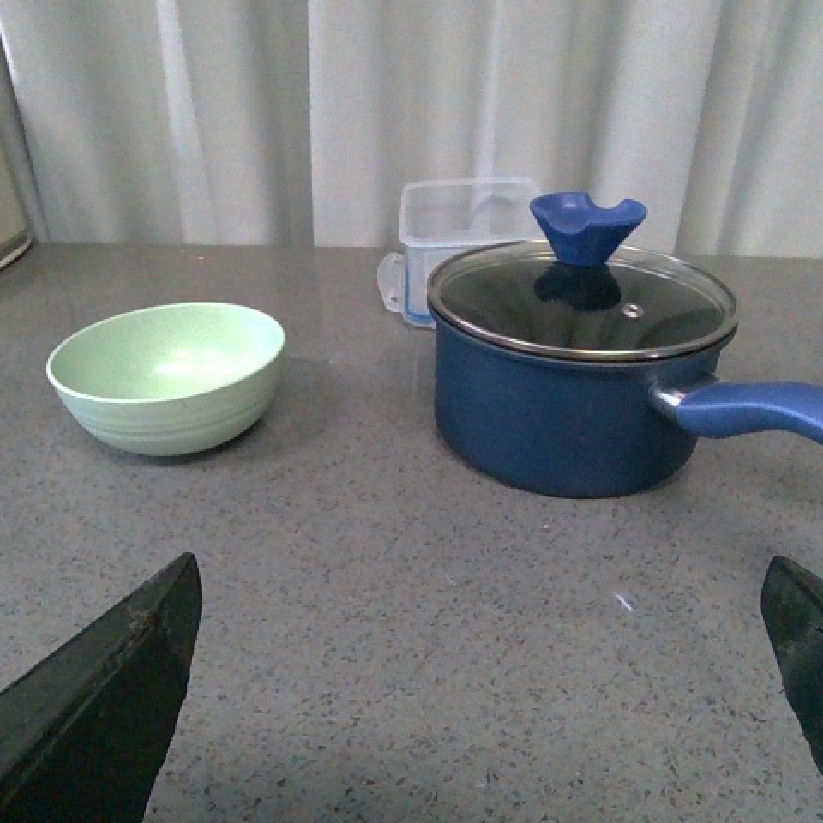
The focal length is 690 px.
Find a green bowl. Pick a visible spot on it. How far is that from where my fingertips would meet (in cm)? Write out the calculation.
Where the fingertips would meet: at (465, 573), depth ~ 10.0 cm
Green bowl: at (162, 381), depth ~ 44.7 cm
Ahead = object depth - fingertip depth = 44.7 - 10.0 = 34.7 cm
Right of the fingertips ~ -17.2 cm
Down from the fingertips ~ -4.8 cm
Total distance = sqrt(ahead**2 + right**2 + down**2) = sqrt(34.7**2 + (-17.2)**2 + (-4.8)**2) = 39.0 cm
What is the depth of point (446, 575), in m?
0.317
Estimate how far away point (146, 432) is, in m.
0.360
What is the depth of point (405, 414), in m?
0.442
